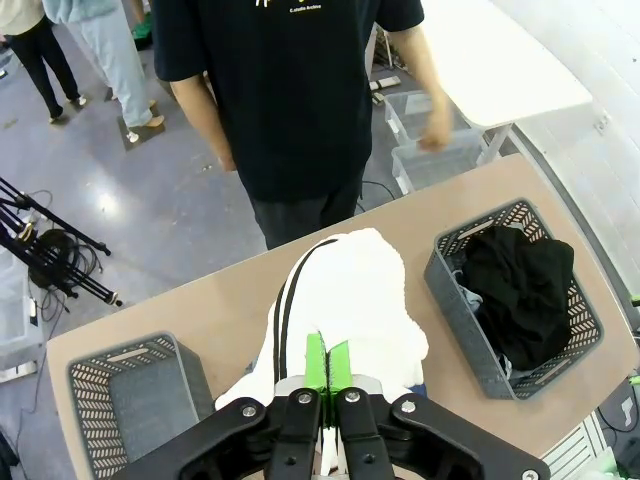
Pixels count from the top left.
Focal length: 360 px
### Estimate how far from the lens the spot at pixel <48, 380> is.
~1391 mm.

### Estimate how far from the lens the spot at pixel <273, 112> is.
~605 mm.

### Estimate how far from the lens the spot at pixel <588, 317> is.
~498 mm.

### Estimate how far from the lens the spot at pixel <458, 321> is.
~568 mm.

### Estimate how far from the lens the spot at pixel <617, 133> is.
~1227 mm.

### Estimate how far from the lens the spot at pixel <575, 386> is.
~544 mm.

